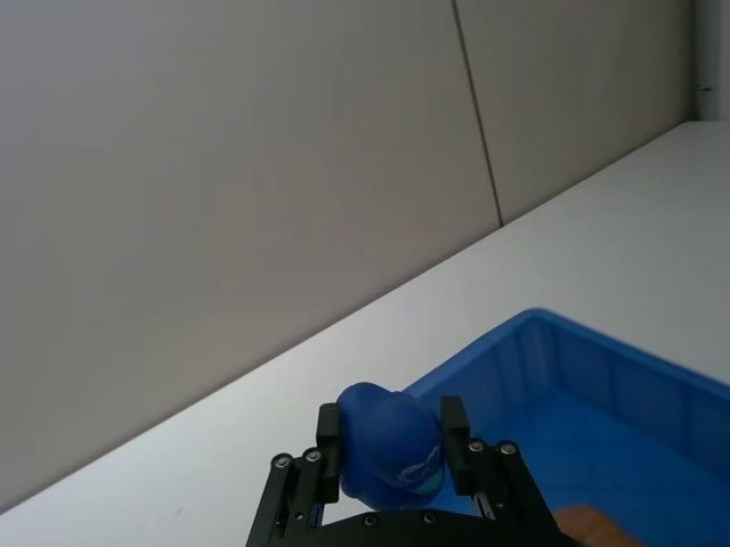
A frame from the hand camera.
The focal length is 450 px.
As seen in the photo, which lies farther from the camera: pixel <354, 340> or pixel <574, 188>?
pixel <574, 188>
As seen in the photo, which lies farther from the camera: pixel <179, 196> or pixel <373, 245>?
pixel <373, 245>
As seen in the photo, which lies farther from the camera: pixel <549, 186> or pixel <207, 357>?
pixel <549, 186>
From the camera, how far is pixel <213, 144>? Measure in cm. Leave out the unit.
43.1
